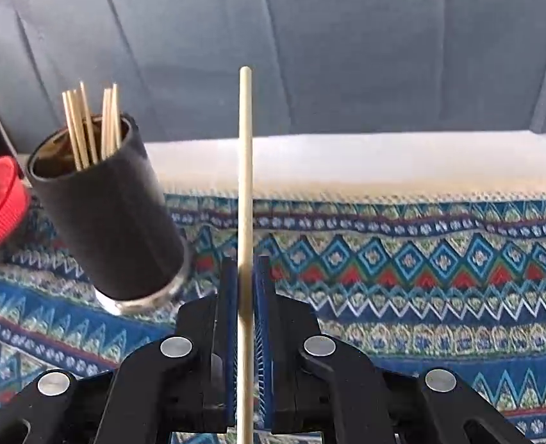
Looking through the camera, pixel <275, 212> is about 17.3 inches away.
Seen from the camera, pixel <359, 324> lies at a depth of 12.8 inches.
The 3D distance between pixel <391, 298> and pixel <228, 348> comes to 11.2 inches.
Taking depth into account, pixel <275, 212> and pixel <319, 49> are 8.0 inches apart.
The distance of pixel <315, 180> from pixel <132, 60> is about 12.0 inches.
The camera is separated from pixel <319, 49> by 17.3 inches.
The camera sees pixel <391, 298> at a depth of 13.3 inches.
